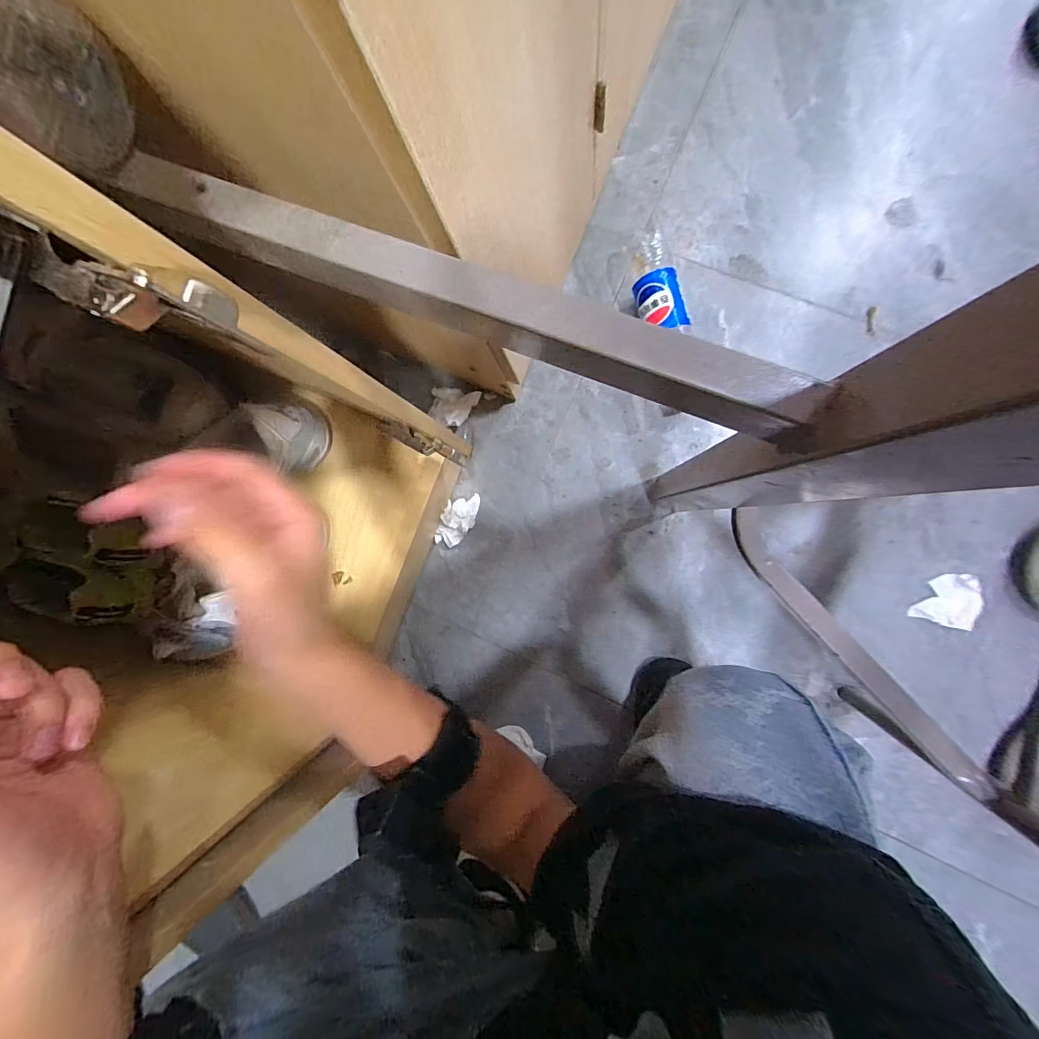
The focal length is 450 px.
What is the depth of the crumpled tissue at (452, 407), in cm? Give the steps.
Opposite edges: (430, 406), (477, 406)
Actual size: about 6.7 cm
Size in the image = 477 - 430 = 47 px
Distance = focal length * actual size / size in the image = 450 * 6.7 / 47 = 64.1 cm
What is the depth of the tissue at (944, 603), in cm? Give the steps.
Opposite edges: (907, 610), (983, 610)
Actual size: about 9.6 cm
Size in the image = 983 - 907 = 76 px
Distance = focal length * actual size / size in the image = 450 * 9.6 / 76 = 56.8 cm
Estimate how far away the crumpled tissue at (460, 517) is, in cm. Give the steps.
Opposite edges: (464, 497), (448, 549)
Actual size: about 7.8 cm
Size in the image = sqrt((464 - 448)^2 + (549 - 497)^2) = 54 px
Distance = focal length * actual size / size in the image = 450 * 7.8 / 54 = 65.0 cm
